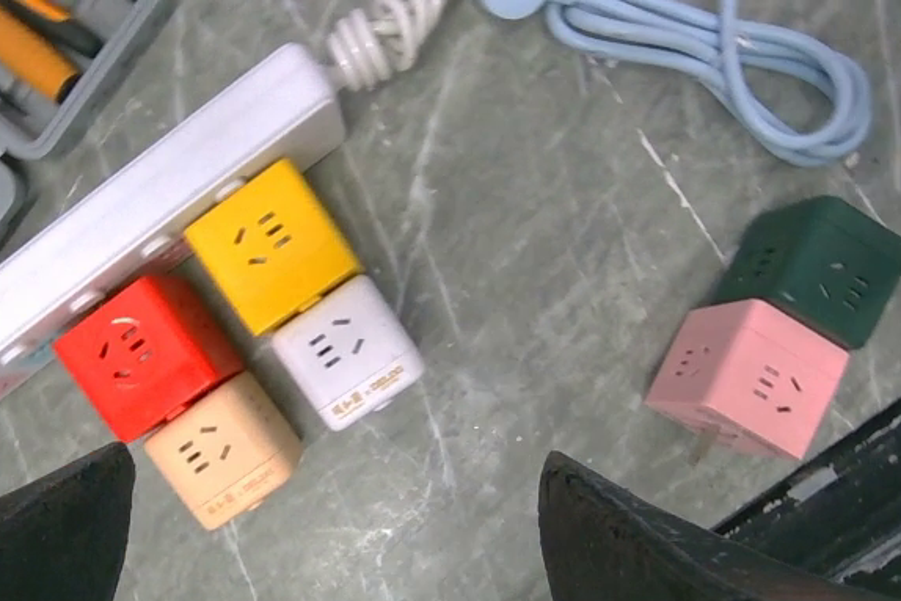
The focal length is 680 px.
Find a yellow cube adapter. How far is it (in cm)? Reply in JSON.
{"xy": [266, 242], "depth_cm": 30.6}
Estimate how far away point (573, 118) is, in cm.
35.8
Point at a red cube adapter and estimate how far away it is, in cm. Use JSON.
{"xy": [146, 353], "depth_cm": 31.6}
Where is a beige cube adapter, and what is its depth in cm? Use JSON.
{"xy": [225, 454], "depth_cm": 33.1}
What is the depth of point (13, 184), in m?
0.339
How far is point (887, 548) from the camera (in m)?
0.404
